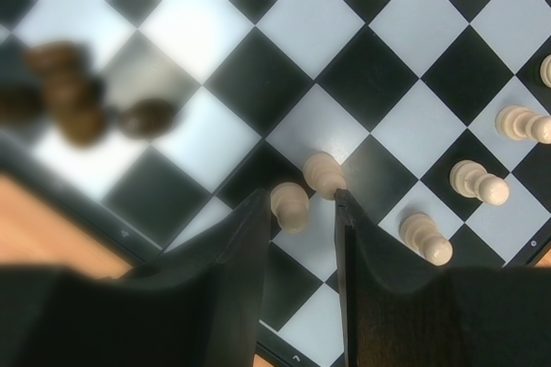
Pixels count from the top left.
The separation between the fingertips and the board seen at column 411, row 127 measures 6.0 cm.
